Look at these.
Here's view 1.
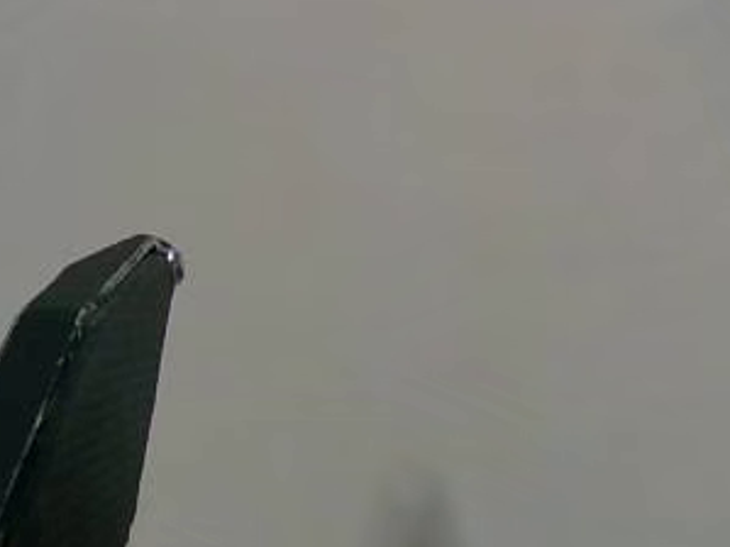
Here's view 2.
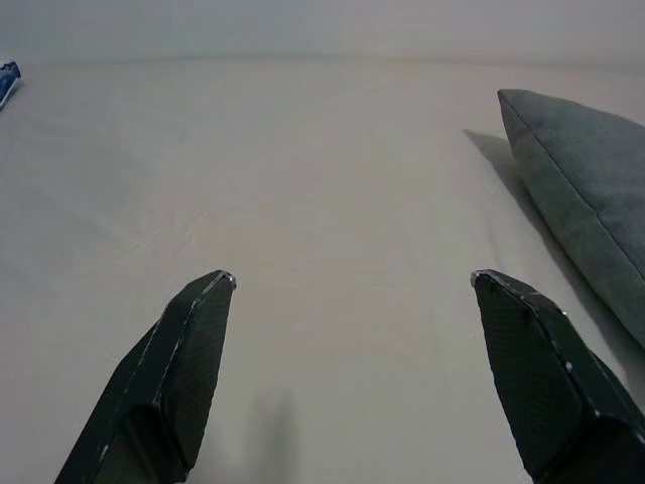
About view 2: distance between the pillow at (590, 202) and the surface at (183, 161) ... 492 mm
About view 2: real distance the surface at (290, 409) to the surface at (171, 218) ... 268 mm
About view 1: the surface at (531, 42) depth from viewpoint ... 340 mm
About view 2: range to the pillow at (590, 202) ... 426 mm
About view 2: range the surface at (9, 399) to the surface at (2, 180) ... 331 mm
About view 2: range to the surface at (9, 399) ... 330 mm
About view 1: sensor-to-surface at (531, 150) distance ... 309 mm
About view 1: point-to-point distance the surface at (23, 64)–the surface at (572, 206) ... 195 mm
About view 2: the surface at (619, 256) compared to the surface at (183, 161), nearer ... the surface at (619, 256)
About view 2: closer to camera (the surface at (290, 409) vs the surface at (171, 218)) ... the surface at (290, 409)
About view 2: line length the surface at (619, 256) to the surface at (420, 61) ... 595 mm
